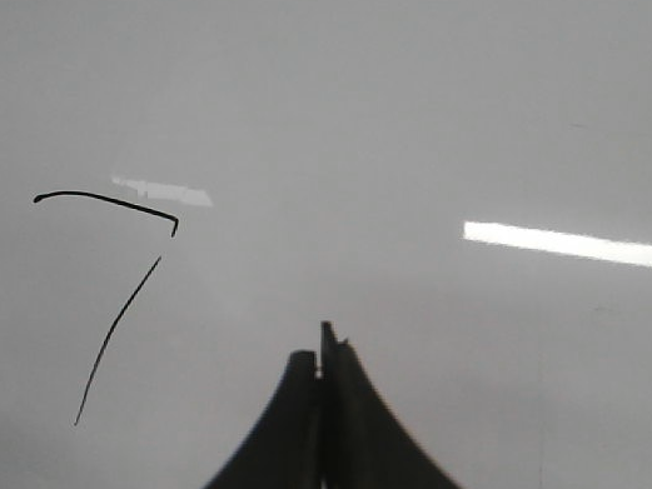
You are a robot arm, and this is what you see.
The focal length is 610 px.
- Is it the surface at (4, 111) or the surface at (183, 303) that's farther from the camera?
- The surface at (4, 111).
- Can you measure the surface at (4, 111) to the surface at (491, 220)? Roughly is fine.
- Around 0.37 metres.
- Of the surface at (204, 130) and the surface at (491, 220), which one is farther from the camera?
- The surface at (204, 130).
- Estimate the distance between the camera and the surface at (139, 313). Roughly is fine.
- Around 0.41 metres.
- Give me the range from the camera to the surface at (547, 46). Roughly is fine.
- Around 0.35 metres.
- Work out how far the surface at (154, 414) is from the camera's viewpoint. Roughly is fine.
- Around 0.38 metres.
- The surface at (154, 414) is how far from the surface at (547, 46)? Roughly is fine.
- Around 0.32 metres.
